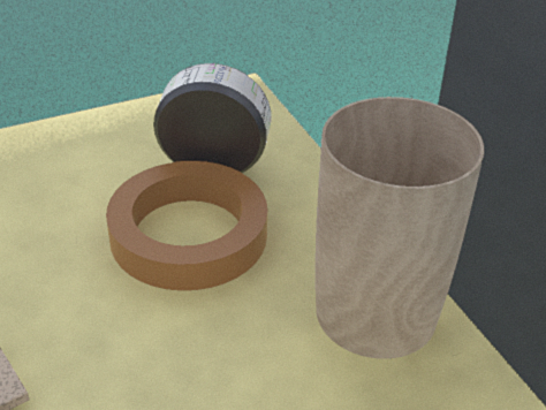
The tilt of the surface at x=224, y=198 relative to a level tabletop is 90°.
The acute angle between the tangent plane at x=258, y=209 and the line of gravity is 90°.
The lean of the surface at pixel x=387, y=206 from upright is 0°.
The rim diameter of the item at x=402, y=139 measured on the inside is 8.2 centimetres.
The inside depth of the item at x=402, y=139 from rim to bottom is 13.1 centimetres.
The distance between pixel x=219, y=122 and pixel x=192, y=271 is 12.2 centimetres.
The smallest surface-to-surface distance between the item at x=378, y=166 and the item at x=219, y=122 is 10.8 centimetres.
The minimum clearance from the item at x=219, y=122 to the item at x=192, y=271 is 0.8 centimetres.
